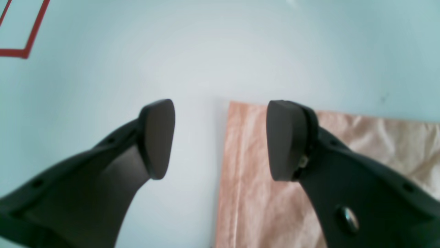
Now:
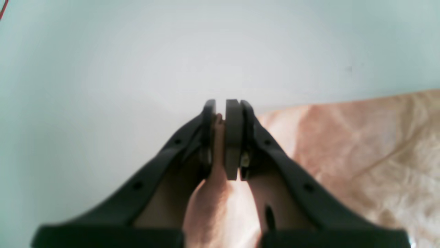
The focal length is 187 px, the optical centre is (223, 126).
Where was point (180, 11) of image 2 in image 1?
[239, 39]
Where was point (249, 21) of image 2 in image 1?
[295, 58]
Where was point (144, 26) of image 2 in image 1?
[208, 46]
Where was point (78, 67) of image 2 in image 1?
[148, 72]
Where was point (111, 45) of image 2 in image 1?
[178, 58]
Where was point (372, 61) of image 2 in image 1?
[388, 109]
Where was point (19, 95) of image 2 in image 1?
[97, 88]
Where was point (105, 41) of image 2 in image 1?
[173, 53]
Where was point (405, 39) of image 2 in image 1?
[416, 96]
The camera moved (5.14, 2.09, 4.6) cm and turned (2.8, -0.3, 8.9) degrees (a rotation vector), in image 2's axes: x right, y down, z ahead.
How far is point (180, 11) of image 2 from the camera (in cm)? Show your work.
In image 1: (239, 39)
Lens distortion: small
Without the rotation = (239, 39) rotated by (-2.8, 0.3, -8.9) degrees = (227, 48)
Disparity in x = 227 - 180 = 47 px
Pixels from centre = 227 - 223 = 4 px
Depth = (focal length · move right - pixels from centre · move ahead) / disparity = (187 · 5.14 - 4 · 4.6) / 47 = (961.18 - 18.4) / 47 = 942.78 / 47 = 20.1 cm
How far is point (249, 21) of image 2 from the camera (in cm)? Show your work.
In image 1: (295, 58)
Lens distortion: small
Without the rotation = (295, 58) rotated by (-2.8, 0.3, -8.9) degrees = (284, 58)
Disparity in y = 58 - 21 = 37 px
Pixels from centre = 58 - 126 = -68 px
Depth = (focal length · move down - pixels from centre · move ahead) / disparity = (187 · 2.09 - (-68) · 4.6) / 37 = (390.83 - (-312.8)) / 37 = 703.63 / 37 = 19.0 cm
